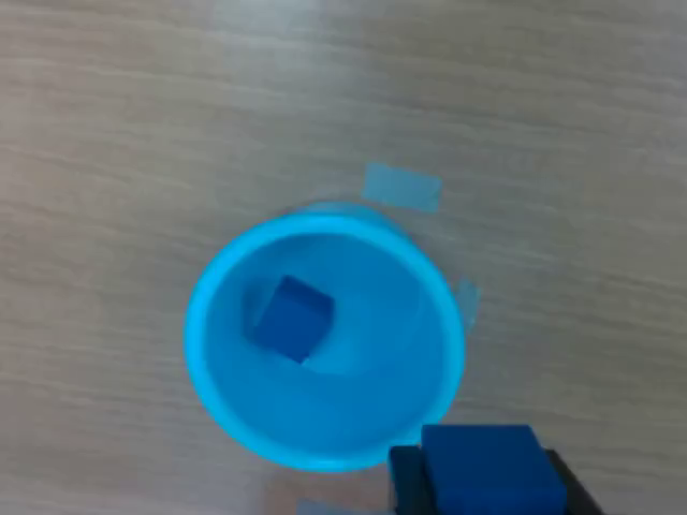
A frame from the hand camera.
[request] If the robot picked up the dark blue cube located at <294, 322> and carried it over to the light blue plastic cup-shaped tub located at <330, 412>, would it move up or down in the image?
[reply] down
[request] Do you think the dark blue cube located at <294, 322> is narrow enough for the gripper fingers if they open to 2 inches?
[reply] yes
